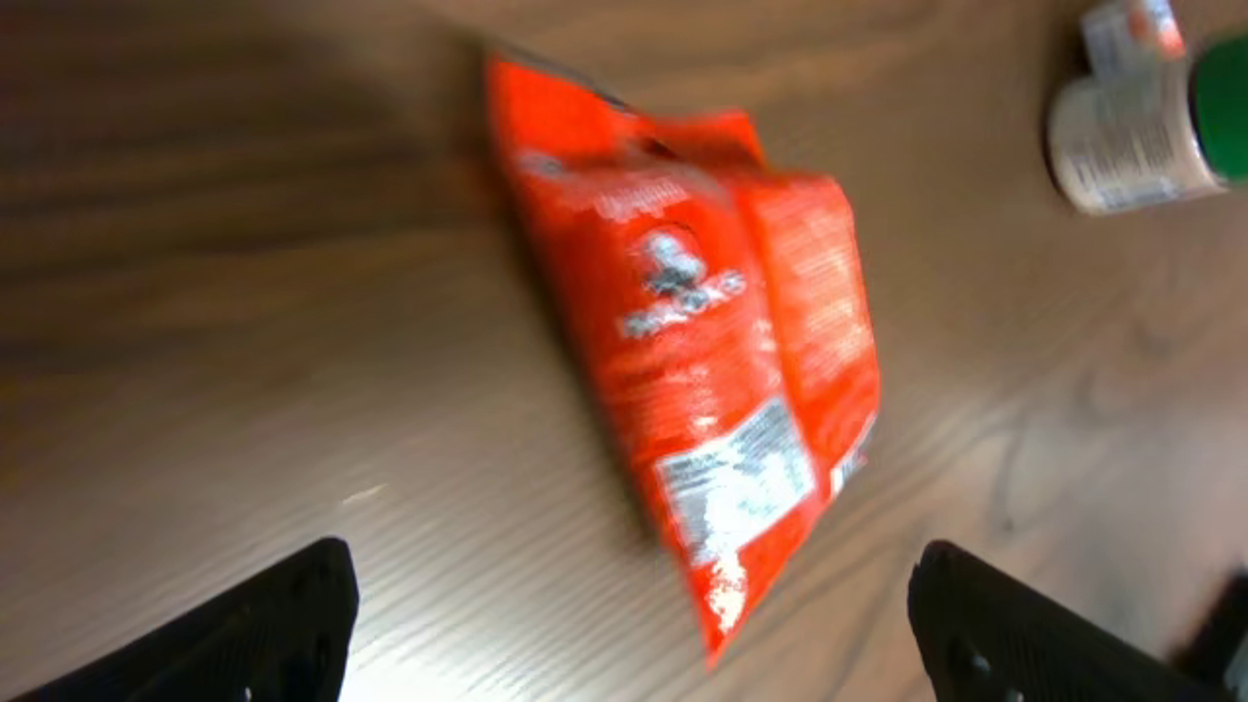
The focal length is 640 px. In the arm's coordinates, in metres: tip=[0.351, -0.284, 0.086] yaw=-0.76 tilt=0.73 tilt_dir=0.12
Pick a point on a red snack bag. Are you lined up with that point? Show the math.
Red snack bag: at (673, 234)
Going straight down, the gripper lands at: (455, 494)
Gap right in the picture: about 0.040 m
Gap up in the picture: about 0.068 m
Picture right, in the arm's axes = (cos(yaw), sin(yaw)) = (cos(-0.76), sin(-0.76)) = (0.725, -0.689)
Picture up, in the arm's axes = (-sin(yaw), cos(yaw)) = (0.689, 0.725)
Move = gap right * picture right + gap up * picture up = 0.040 * (0.725, -0.689) + 0.068 * (0.689, 0.725) = (0.076, 0.022) m
New position = tip + move = (0.351, -0.284) + (0.076, 0.022) = (0.427, -0.262) m
Length of the move = sqrt(0.076^2 + 0.022^2) = 0.079 m
Lined up (within 0.02 m)? 0.079 >= 0.02, so no
